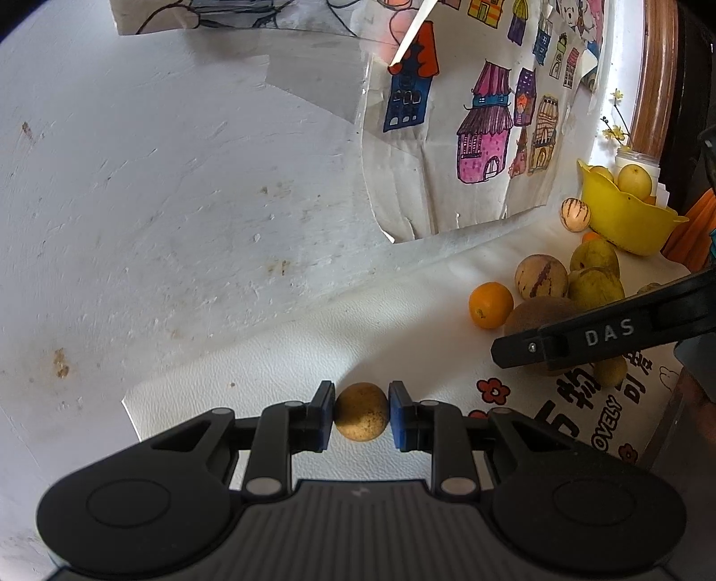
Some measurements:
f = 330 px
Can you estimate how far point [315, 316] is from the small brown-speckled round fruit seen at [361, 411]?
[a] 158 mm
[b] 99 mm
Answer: b
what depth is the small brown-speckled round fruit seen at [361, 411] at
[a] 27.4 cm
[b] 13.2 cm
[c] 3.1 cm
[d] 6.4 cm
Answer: b
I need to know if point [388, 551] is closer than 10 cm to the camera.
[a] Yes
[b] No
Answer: a
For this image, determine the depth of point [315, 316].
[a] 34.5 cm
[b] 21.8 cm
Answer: b
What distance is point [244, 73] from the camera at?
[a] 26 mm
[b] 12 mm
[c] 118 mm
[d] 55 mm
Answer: c
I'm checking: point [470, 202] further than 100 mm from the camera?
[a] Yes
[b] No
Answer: a
